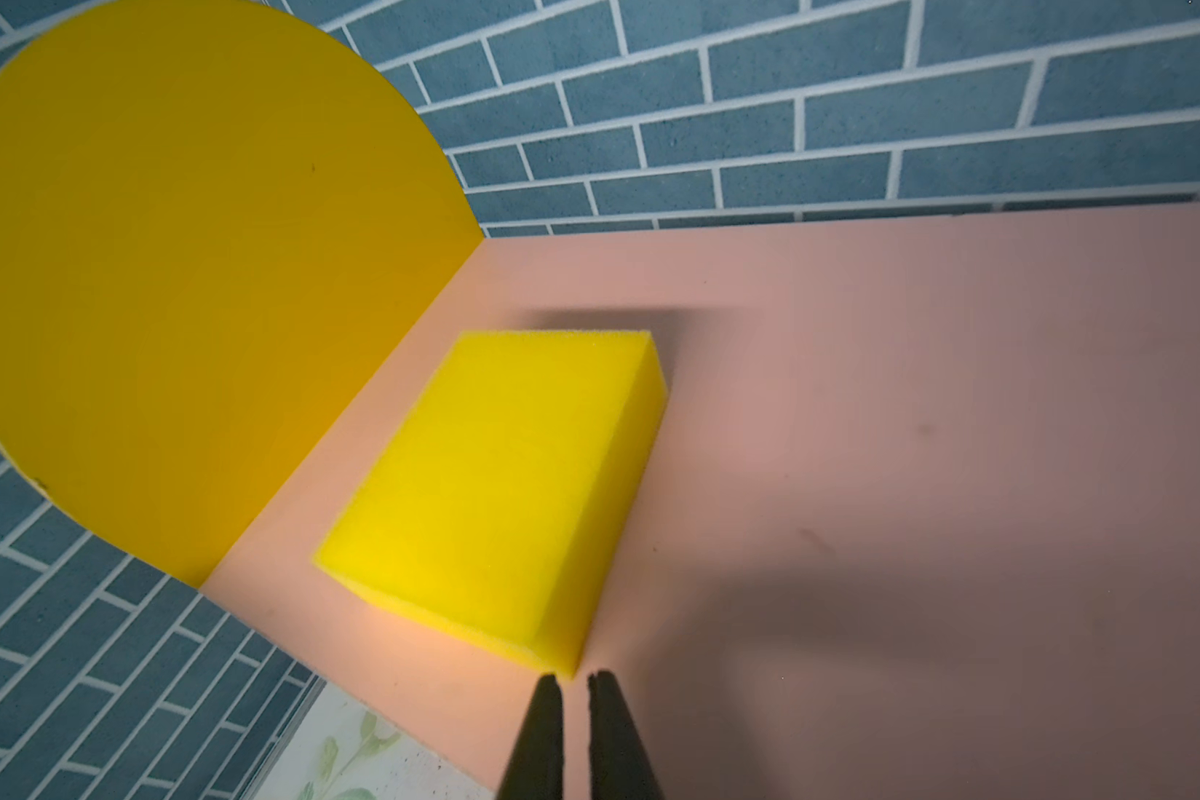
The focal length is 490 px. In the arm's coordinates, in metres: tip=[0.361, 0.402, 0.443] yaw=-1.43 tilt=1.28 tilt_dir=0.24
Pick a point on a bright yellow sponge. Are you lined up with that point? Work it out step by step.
Bright yellow sponge: pixel (501, 489)
Where the gripper would land if lowered vertically: (593, 730)
Offset right in the image ≈ -0.013 m
Offset up in the image ≈ 0.043 m
Image right, in the arm's axes = (cos(yaw), sin(yaw)) = (cos(-1.43), sin(-1.43)) = (0.140, -0.990)
Image up, in the arm's axes = (-sin(yaw), cos(yaw)) = (0.990, 0.140)
Move = offset right × image right + offset up × image up = -0.013 × (0.140, -0.990) + 0.043 × (0.990, 0.140) = (0.041, 0.019) m
New position = tip + move = (0.361, 0.402) + (0.041, 0.019) = (0.402, 0.421) m
Distance to move = √(0.041² + 0.019²) = 0.045 m
Lined up (within 0.02 m)? 0.045 ≥ 0.02, so no
